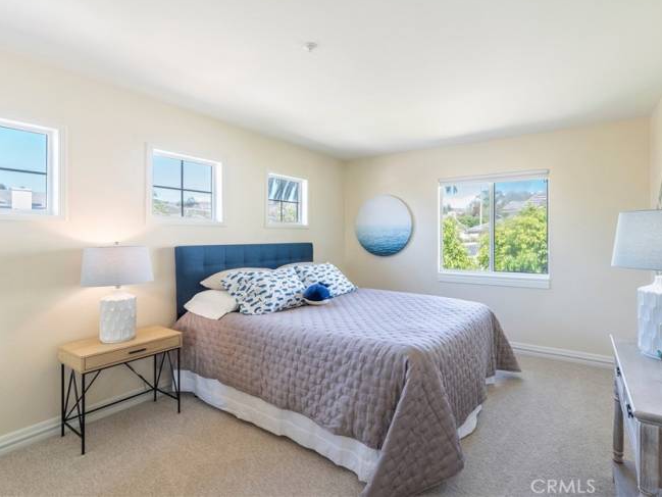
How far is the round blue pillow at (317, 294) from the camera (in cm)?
291.0
